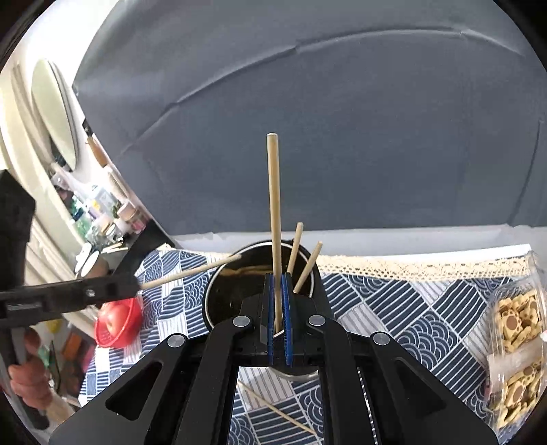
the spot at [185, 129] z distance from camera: 12.4in
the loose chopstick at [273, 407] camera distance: 7.9in
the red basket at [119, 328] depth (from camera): 12.6in
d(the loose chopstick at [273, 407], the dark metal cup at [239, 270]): 7.7in
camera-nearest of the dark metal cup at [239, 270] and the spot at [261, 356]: the spot at [261, 356]
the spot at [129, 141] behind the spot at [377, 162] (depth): 5.0in
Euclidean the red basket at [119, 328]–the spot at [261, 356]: 17.4in
